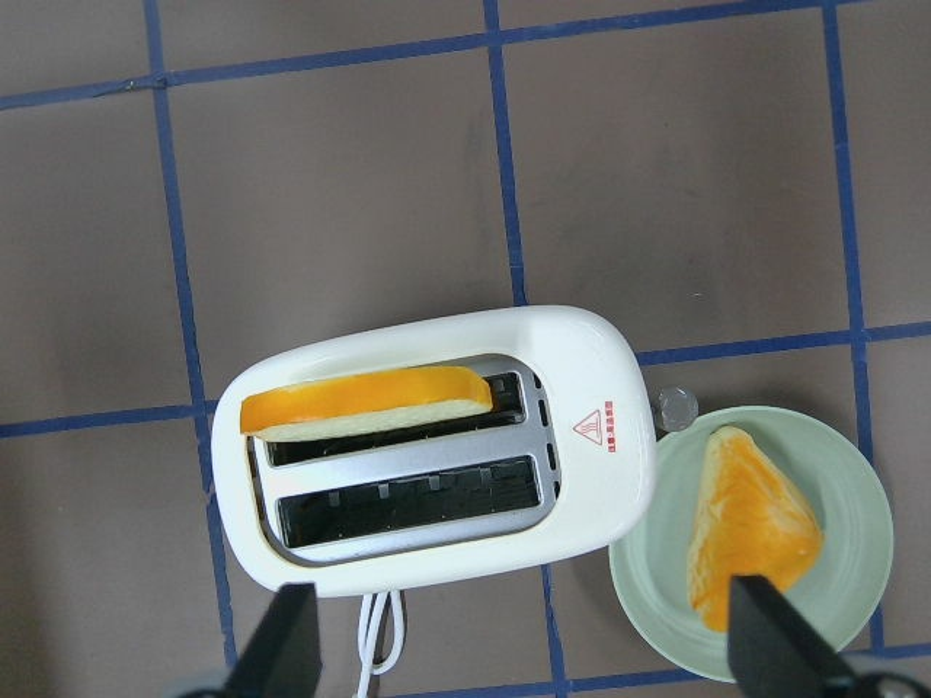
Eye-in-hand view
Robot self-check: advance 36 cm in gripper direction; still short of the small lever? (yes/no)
No
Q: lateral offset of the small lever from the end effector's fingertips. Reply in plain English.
With respect to the gripper tips, the lateral displacement of the small lever is 9.1 cm right.
